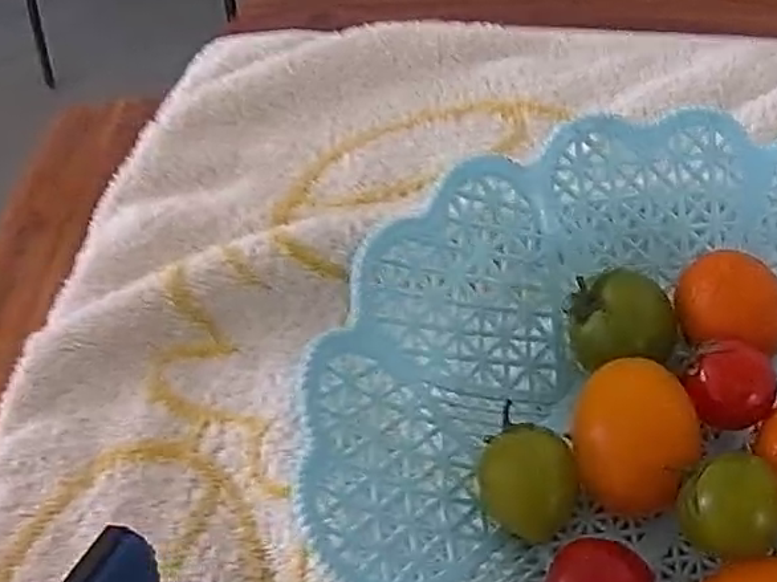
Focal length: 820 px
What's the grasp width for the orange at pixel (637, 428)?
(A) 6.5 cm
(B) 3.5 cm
B
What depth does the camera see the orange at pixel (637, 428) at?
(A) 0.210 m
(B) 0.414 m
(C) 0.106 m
A
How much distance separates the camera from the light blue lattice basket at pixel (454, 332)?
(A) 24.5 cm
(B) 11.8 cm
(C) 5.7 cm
A
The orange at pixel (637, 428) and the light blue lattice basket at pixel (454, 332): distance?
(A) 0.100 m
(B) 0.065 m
B
